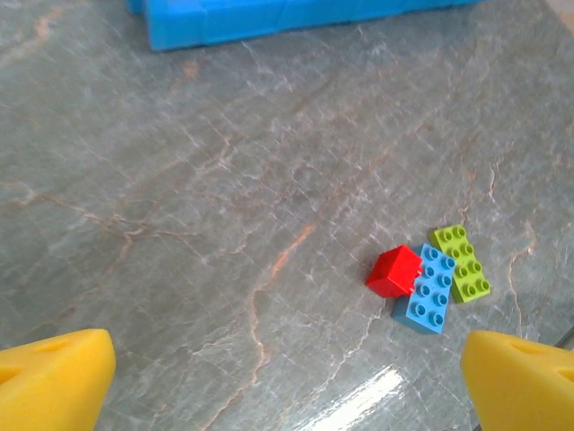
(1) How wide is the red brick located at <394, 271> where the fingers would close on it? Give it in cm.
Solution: 3.4 cm, roughly.
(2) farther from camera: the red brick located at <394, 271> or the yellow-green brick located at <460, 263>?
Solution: the yellow-green brick
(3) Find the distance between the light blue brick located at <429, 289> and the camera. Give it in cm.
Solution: 26.6 cm.
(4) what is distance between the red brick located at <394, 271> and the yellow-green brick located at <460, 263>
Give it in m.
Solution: Roughly 0.086 m.
